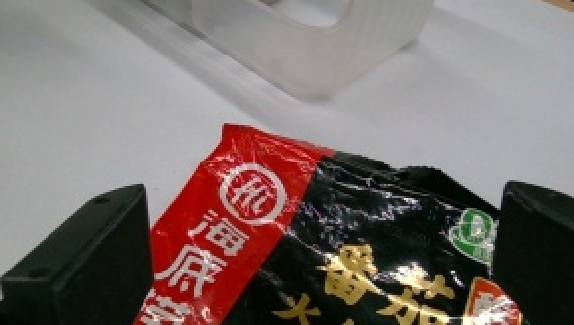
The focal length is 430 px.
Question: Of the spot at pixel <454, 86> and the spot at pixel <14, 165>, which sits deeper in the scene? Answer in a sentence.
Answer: Of the two, the spot at pixel <454, 86> and the spot at pixel <14, 165>, the farther is the spot at pixel <454, 86>.

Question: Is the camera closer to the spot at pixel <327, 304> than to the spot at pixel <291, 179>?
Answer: Yes

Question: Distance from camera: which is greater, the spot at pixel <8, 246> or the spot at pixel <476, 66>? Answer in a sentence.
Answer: Of the two, the spot at pixel <8, 246> and the spot at pixel <476, 66>, the farther is the spot at pixel <476, 66>.

